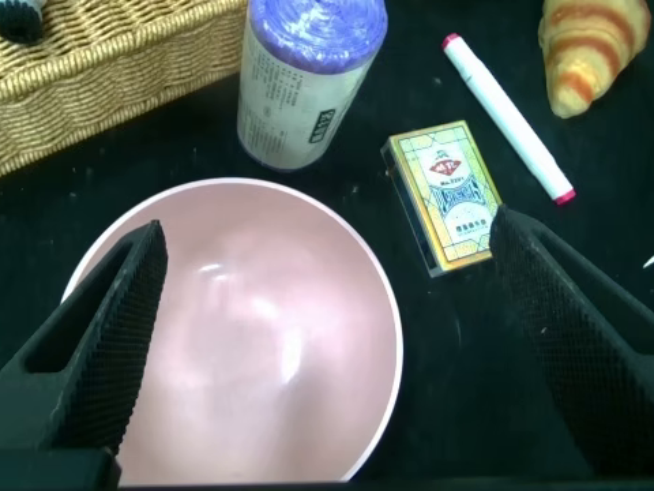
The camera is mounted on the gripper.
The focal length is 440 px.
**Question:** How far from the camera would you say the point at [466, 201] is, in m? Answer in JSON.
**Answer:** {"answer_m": 0.298}

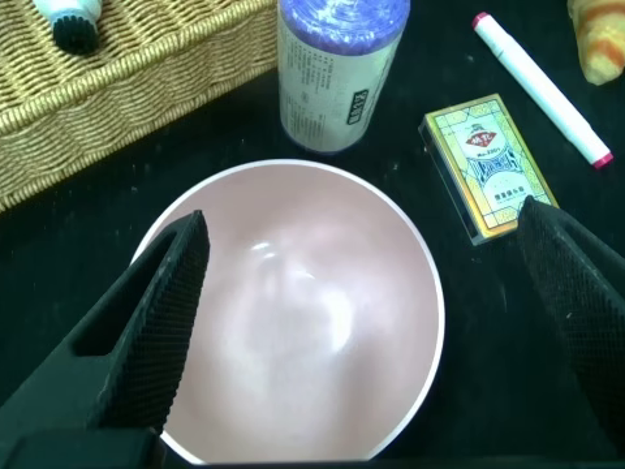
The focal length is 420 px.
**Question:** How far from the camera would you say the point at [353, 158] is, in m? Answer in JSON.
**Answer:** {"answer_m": 0.297}

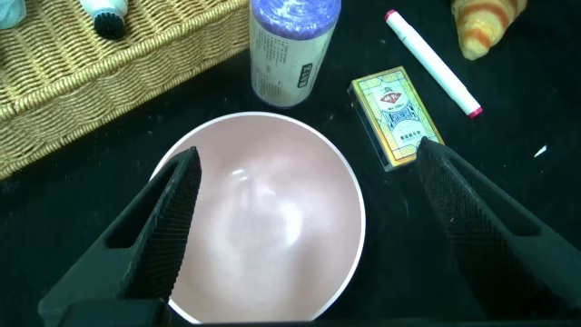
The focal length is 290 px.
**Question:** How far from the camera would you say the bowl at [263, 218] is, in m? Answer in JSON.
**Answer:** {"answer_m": 0.258}

